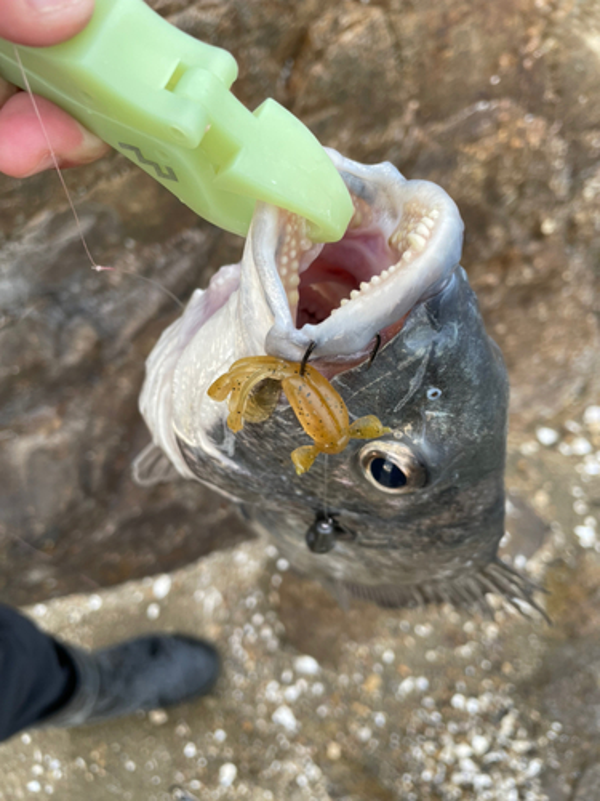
What's the distance to the orange soft plastic lure from the camera position, in centimeters? Just the number.
Answer: 17.3
